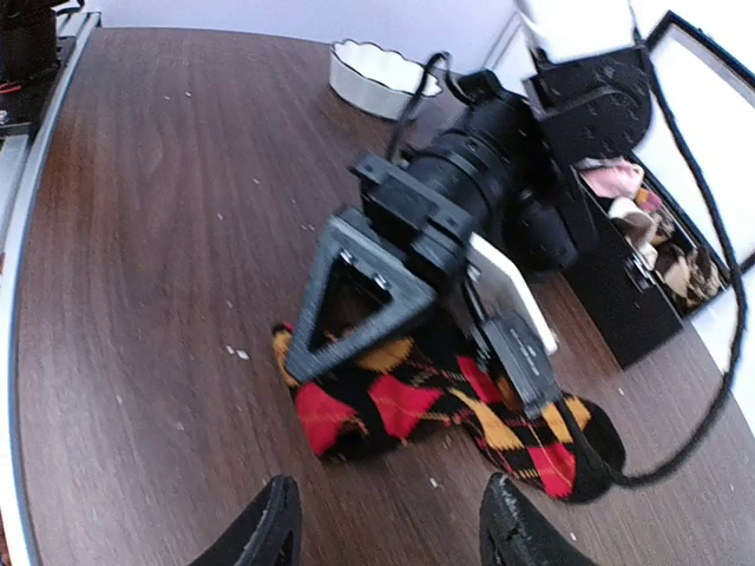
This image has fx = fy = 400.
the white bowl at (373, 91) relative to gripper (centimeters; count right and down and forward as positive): -1.3, -11.3, 37.1
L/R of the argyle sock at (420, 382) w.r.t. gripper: right
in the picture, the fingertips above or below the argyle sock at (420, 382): below
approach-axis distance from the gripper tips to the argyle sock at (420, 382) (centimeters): 11.9
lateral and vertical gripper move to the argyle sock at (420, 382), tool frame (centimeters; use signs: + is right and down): 1.9, 5.6
